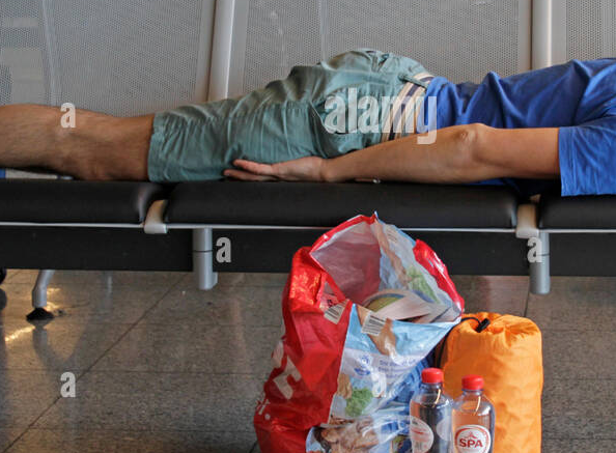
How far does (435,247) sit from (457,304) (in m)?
0.25

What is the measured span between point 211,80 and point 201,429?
998 mm

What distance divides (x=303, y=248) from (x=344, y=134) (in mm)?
403

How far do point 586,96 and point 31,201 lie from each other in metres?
1.21

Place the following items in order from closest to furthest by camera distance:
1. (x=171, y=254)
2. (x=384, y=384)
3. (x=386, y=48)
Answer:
(x=384, y=384), (x=171, y=254), (x=386, y=48)

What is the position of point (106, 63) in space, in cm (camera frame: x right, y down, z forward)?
(-54, -44, 373)

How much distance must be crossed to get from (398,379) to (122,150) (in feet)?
3.22

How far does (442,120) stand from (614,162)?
542 mm

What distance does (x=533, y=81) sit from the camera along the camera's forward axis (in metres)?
3.13

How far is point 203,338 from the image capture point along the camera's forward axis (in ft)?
12.8

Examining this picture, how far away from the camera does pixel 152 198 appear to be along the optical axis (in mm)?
2926

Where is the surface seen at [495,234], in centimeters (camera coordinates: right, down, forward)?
(39, 2, 283)

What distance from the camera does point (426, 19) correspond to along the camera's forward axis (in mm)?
3595

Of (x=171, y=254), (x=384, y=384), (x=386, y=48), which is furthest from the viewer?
(x=386, y=48)

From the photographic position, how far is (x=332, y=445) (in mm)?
2583

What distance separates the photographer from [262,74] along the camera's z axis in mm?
3659

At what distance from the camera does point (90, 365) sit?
3649 mm

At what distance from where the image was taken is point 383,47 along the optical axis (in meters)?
3.61

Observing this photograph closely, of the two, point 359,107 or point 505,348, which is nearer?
point 505,348

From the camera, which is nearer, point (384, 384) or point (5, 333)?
point (384, 384)

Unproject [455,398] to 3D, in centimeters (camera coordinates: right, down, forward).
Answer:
(29, 33, 267)

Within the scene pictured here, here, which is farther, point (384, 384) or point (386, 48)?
point (386, 48)

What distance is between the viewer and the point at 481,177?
2.85 m
